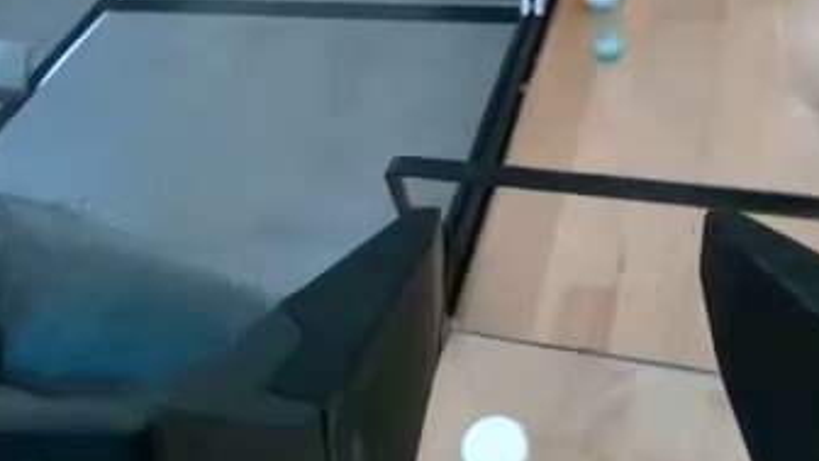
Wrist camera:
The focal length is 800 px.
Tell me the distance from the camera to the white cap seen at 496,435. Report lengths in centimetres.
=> 32.0 centimeters
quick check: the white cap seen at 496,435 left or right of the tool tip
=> left
